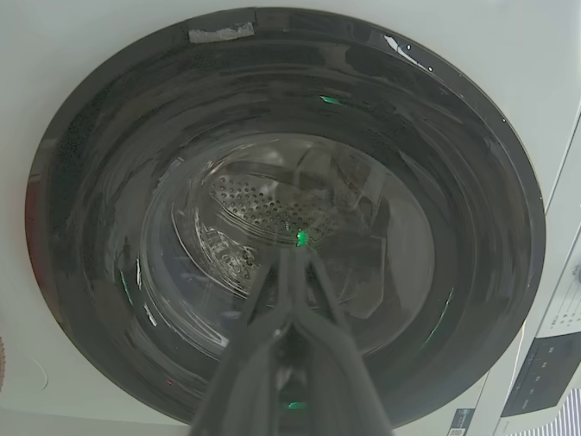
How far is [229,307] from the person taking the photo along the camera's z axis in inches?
20.84

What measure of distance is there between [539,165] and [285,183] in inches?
9.49

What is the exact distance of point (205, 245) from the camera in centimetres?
49.5

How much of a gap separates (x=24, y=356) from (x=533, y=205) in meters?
0.64

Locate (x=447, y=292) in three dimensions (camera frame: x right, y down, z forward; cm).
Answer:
(16.1, 7.7, 43.1)

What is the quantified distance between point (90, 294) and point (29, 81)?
0.21 metres

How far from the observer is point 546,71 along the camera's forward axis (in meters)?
0.34

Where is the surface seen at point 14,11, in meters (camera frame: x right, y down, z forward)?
(-0.226, -0.169, 0.350)

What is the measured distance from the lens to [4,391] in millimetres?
623

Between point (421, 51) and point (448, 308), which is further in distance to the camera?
point (448, 308)

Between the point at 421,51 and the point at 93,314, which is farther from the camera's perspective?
the point at 93,314

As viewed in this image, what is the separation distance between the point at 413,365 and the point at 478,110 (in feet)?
0.94

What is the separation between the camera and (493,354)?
1.471ft

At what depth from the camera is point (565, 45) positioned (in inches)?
12.93

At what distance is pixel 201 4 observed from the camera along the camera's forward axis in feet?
1.08

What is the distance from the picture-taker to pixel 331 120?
36.0cm

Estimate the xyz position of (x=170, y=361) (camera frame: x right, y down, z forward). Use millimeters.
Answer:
(-143, 172, 504)

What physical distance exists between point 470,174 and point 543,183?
3.48 inches

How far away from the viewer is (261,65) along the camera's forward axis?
1.077 ft

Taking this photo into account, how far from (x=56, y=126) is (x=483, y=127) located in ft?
1.15
